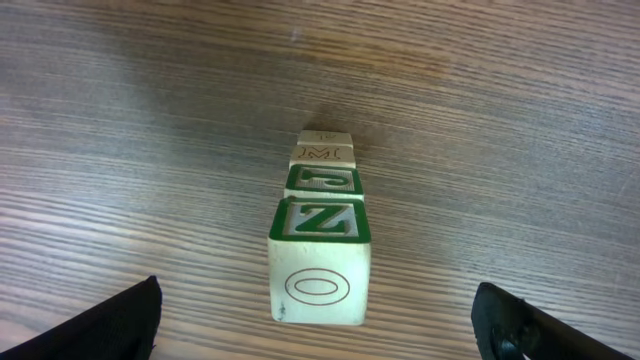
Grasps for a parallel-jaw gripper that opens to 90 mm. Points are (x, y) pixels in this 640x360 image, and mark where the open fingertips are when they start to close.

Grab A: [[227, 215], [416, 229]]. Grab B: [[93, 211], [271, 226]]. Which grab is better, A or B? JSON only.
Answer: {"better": "A", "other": "finger_hits_object"}

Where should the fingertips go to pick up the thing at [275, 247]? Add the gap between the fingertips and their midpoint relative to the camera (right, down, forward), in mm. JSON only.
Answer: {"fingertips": [[252, 224], [391, 229]], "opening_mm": 52, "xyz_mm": [2, 18, 122]}

